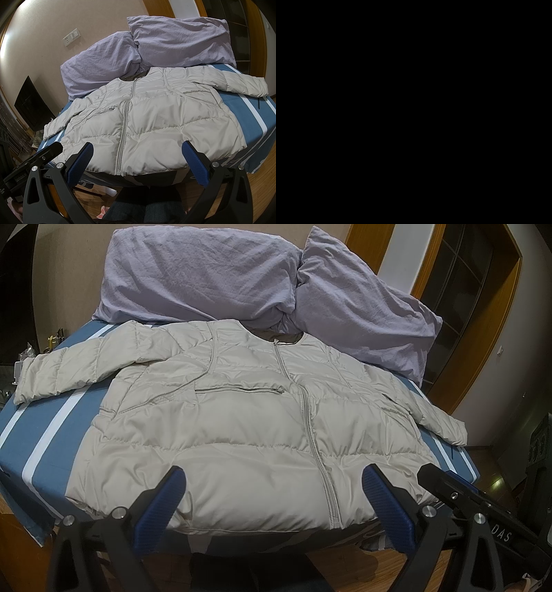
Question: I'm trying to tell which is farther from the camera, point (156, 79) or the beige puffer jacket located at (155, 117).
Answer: The farther one is point (156, 79).

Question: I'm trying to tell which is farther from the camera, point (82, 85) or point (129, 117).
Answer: Point (82, 85) is further away.

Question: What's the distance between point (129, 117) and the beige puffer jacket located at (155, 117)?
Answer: About 0.072 m, straight-line.

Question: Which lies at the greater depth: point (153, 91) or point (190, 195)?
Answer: Farther: point (190, 195)

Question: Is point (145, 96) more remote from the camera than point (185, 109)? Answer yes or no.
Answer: Yes.

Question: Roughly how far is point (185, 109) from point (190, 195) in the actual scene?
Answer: approx 0.770 m

